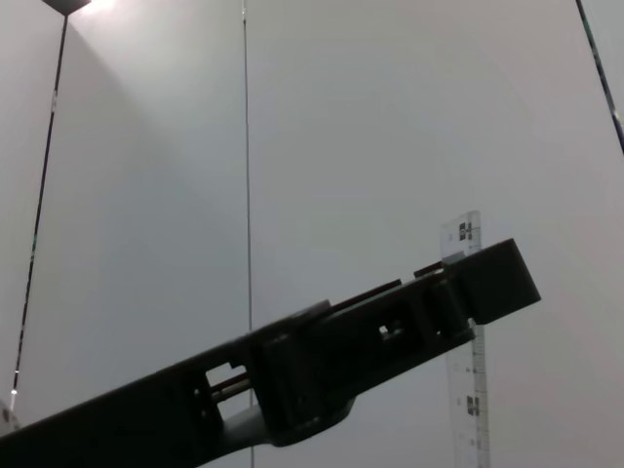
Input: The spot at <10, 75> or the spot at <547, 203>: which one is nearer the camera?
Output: The spot at <547, 203>.
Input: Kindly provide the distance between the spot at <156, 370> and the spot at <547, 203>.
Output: 0.473 m.
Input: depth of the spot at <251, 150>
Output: 0.742 m.
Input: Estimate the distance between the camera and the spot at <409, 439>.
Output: 0.532 m.
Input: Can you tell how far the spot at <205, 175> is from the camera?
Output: 0.768 m.
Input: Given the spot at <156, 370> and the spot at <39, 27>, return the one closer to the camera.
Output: The spot at <156, 370>.
